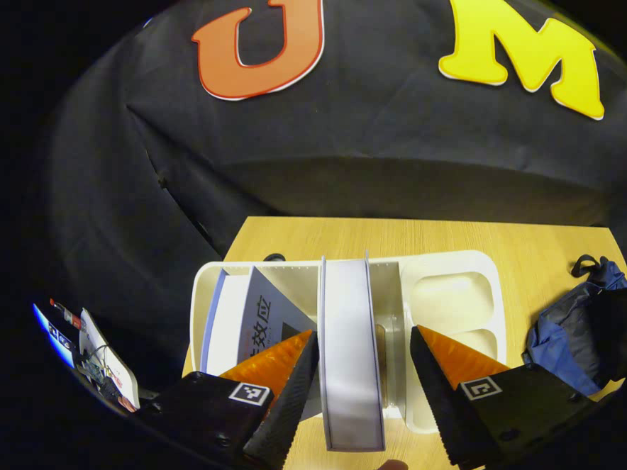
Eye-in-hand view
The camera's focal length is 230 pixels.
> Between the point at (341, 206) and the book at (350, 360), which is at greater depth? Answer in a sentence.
Of the point at (341, 206) and the book at (350, 360), the more distant from the viewpoint is the point at (341, 206).
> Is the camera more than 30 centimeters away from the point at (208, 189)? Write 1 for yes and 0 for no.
1
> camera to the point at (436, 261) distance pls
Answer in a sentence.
From where the picture was taken, the point at (436, 261) is about 19.8 centimeters away.
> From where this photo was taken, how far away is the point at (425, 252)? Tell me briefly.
The point at (425, 252) is at a depth of 39.7 centimeters.
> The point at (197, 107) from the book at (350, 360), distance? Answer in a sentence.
The estimated distance from the book at (350, 360) to the point at (197, 107) is 55.3 centimeters.
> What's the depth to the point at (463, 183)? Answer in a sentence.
The point at (463, 183) lies at roughly 34.1 centimeters from the camera.
